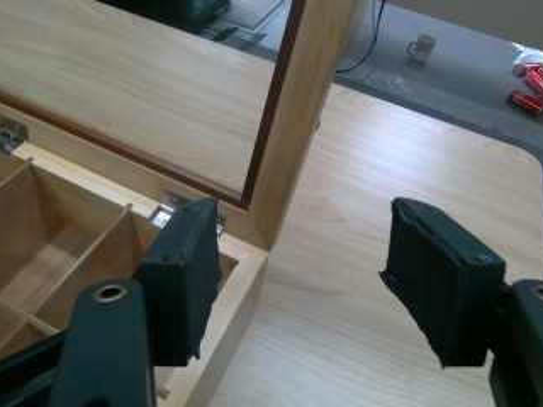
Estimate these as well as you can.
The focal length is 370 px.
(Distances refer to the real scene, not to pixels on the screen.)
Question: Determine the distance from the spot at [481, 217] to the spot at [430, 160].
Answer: Approx. 7.4 centimetres.

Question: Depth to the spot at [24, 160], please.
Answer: Approx. 21.4 centimetres.

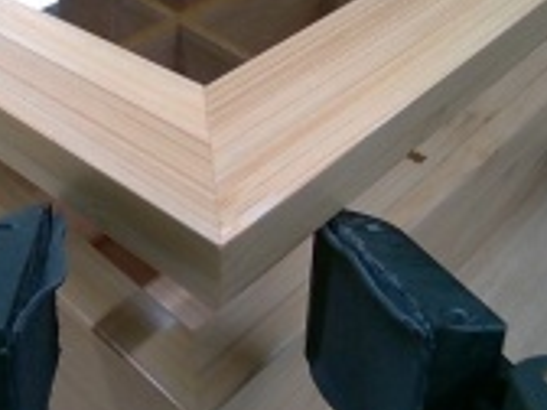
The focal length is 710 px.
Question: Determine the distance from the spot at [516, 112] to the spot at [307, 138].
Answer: Approx. 10.1 centimetres.

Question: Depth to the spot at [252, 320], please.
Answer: Approx. 11.4 centimetres.

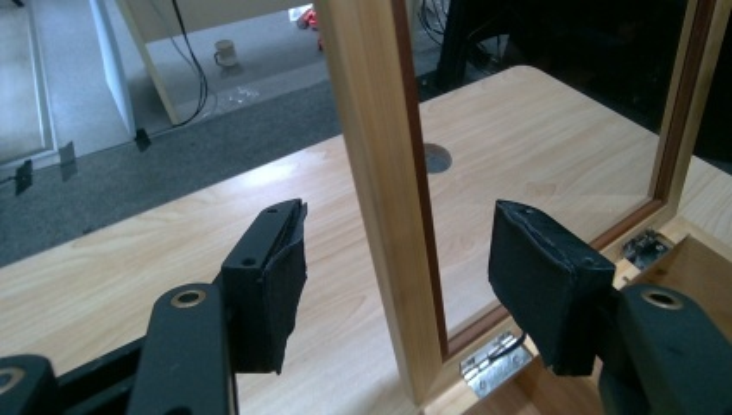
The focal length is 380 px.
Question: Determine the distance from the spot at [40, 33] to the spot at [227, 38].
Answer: Approx. 100.5 centimetres.

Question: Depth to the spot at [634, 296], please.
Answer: Approx. 6.5 centimetres.

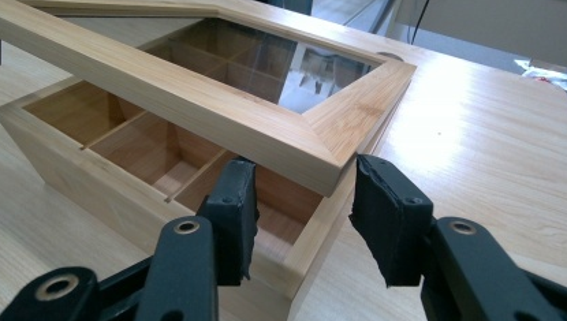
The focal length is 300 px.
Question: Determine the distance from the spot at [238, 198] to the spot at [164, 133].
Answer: Approx. 18.1 centimetres.

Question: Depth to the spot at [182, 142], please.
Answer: Approx. 25.0 centimetres.

